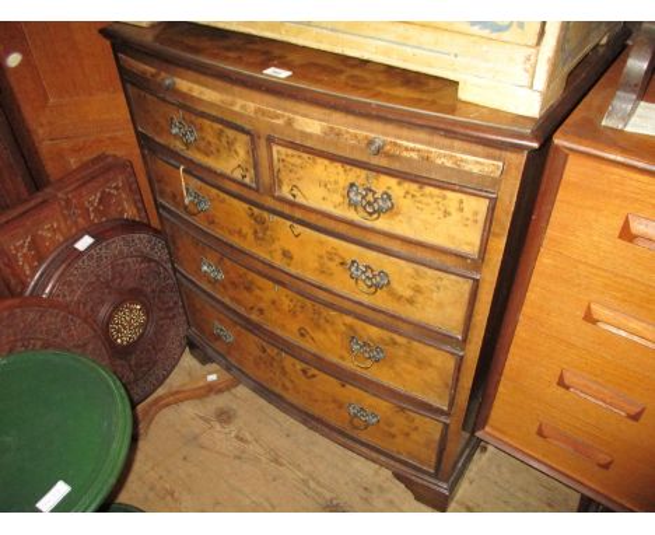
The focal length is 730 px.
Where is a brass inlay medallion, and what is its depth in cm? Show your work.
Pixel: (128, 322)
Endpoints: (116, 345), (139, 303)
Apparent size = sqrt((139 - 116)**2 + (345 - 303)**2) = 48 px
Real size ~ 11.0 cm
Distance = focal length * real size / apparent size = 730 * 11.0 / 48 = 167.3 cm
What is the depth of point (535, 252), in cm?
112.2
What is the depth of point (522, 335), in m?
1.219
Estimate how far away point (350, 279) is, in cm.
123.8
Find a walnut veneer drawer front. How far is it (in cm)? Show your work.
Pixel: (329, 129)
Endpoints: (122, 65), (500, 177)
Apparent size = sqrt((500 - 122)**2 + (177 - 65)**2) = 394 px
Real size ~ 59.1 cm
Distance = focal length * real size / apparent size = 730 * 59.1 / 394 = 109.5 cm
